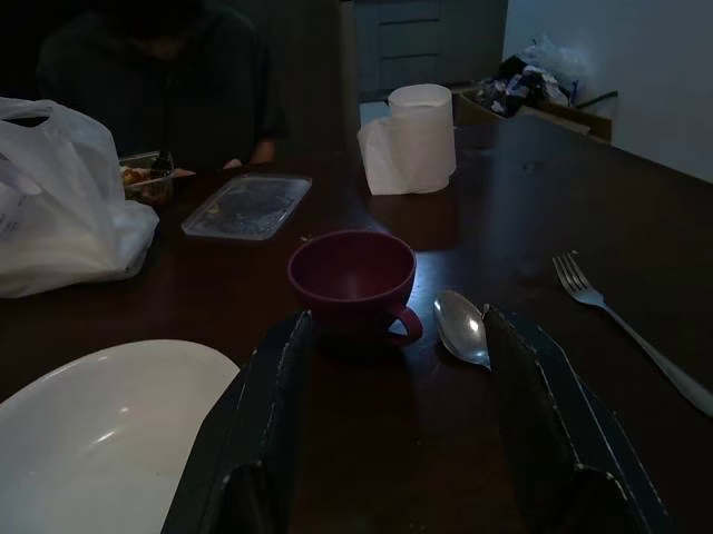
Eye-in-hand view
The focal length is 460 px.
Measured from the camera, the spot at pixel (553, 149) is 26.3 in away.
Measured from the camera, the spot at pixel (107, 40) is 31.8 in away.
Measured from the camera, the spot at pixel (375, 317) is 11.9 in away.
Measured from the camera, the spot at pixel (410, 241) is 18.7 in away.
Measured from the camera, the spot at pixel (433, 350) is 13.3 in away.
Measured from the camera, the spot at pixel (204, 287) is 17.0 in away.
